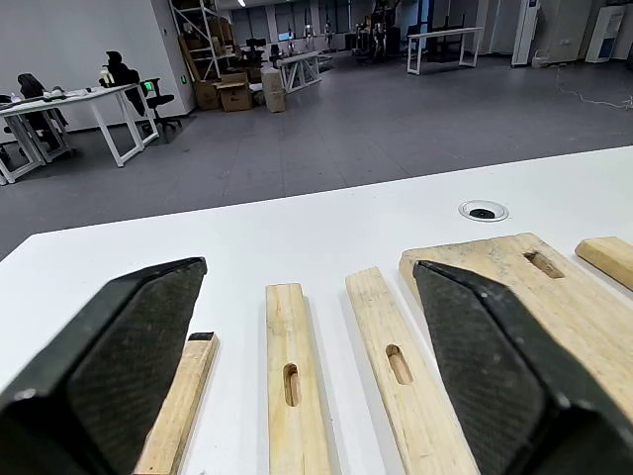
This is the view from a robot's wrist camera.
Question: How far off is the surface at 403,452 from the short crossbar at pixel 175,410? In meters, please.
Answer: about 0.161 metres

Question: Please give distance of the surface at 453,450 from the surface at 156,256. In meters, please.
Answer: about 0.409 metres

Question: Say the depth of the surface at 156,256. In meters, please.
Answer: about 0.423 metres

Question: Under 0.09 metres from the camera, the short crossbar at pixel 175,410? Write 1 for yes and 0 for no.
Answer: 0

